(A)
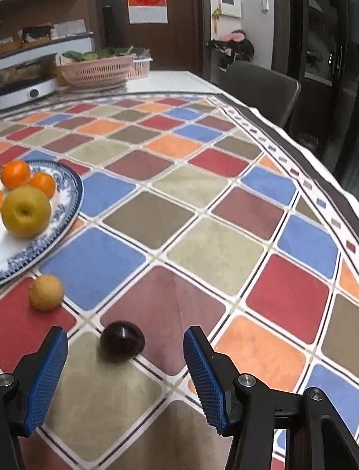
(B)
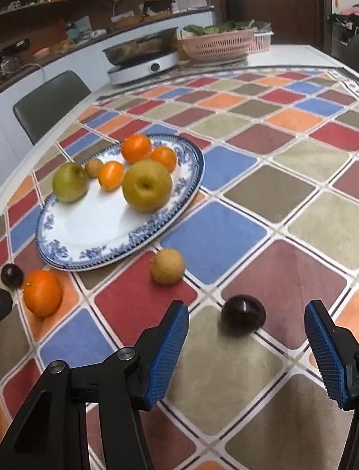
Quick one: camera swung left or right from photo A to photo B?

left

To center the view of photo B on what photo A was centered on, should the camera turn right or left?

right

